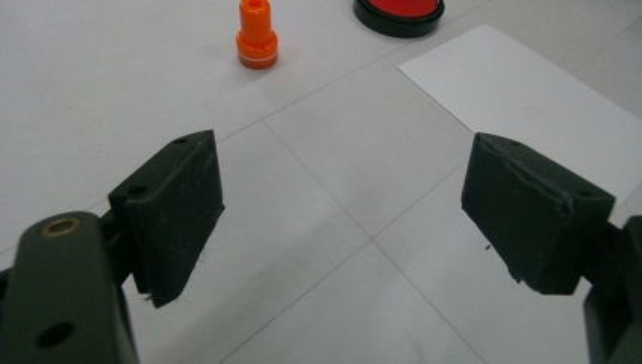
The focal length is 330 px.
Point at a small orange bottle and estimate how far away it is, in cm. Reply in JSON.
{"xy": [258, 40], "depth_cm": 19.8}
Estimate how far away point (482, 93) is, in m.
0.216
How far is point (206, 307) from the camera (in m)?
0.133
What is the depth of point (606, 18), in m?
0.278
